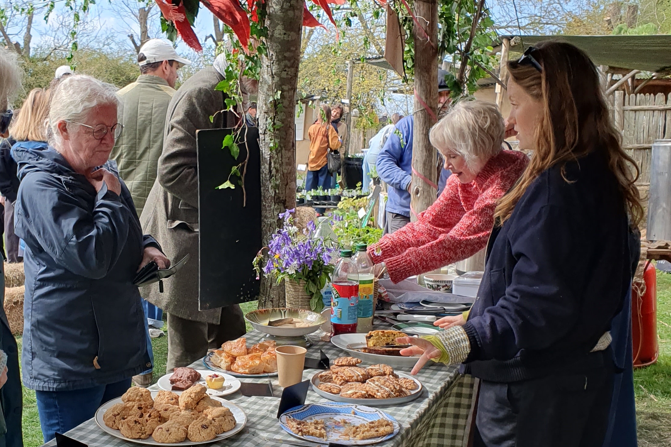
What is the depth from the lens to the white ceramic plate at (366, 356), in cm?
284.6
